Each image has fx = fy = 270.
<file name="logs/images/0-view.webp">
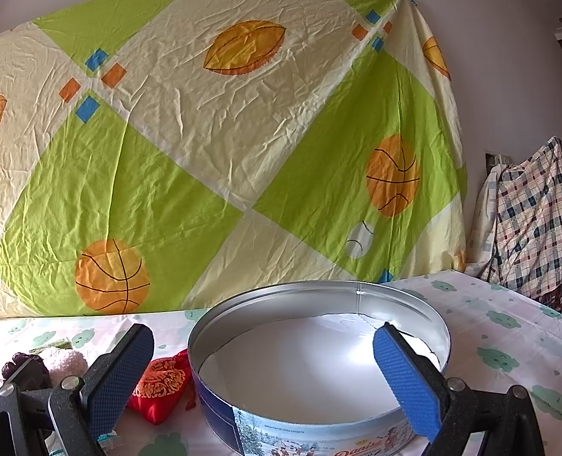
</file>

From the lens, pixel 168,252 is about 40.3cm away.
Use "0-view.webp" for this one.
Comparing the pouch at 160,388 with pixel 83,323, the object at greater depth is pixel 83,323.
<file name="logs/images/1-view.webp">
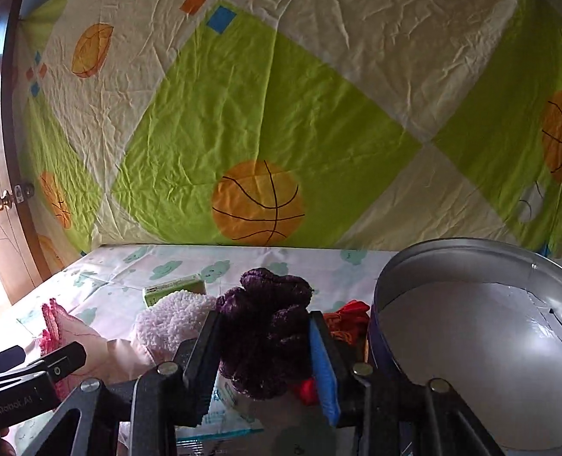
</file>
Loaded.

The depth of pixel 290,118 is 33.1cm.
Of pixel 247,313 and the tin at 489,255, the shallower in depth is pixel 247,313.
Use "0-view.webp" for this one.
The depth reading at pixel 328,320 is 37.4cm.
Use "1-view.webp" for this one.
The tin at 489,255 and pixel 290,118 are 31.2cm apart.
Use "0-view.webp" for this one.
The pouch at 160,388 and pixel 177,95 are 40.8cm apart.
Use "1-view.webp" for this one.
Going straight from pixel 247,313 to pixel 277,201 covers 28.2cm.
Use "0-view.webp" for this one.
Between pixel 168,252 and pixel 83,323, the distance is 23.0cm.
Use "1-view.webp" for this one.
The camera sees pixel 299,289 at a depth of 13.2cm.
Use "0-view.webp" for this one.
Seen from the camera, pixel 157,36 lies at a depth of 33.8cm.
